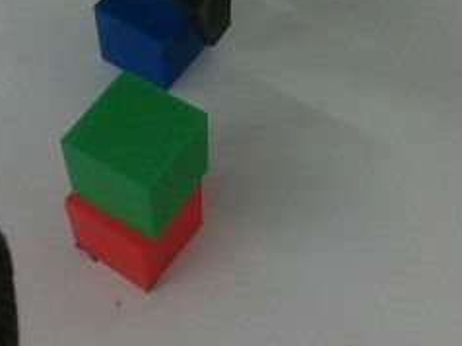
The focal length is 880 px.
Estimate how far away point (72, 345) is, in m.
0.441
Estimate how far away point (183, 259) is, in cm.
47.4
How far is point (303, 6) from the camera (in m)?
0.600
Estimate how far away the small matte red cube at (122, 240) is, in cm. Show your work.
Real size: about 6.0 cm
Edge pixels: (76, 244), (191, 236)
Size in pixels = sqrt((191 - 76)^2 + (244 - 236)^2) = 115 px
Distance = focal length * real size / size in pixels = 880 * 6.0 / 115 = 45.9 cm
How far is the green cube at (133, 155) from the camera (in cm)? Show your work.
Real size: about 6.6 cm
Edge pixels: (101, 210), (170, 95)
Size in pixels = sqrt((170 - 101)^2 + (210 - 95)^2) = 134 px
Distance = focal length * real size / size in pixels = 880 * 6.6 / 134 = 43.3 cm
